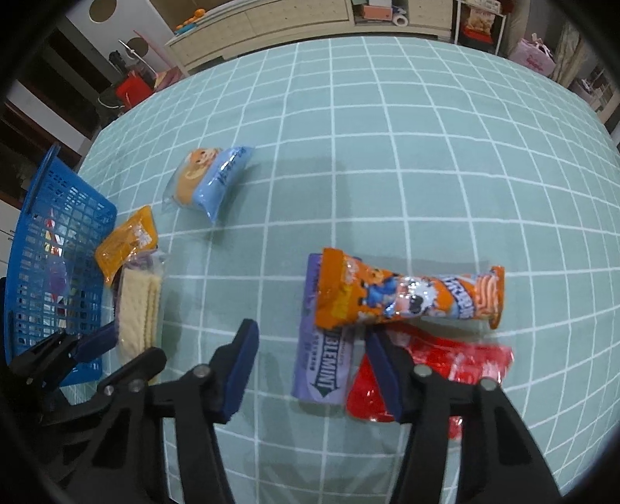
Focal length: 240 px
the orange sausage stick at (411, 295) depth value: 3.9 in.
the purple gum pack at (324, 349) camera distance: 4.3 in.
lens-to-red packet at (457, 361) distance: 4.1 in.
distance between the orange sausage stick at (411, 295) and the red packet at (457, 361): 2.1 in.
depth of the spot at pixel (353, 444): 4.3 in.
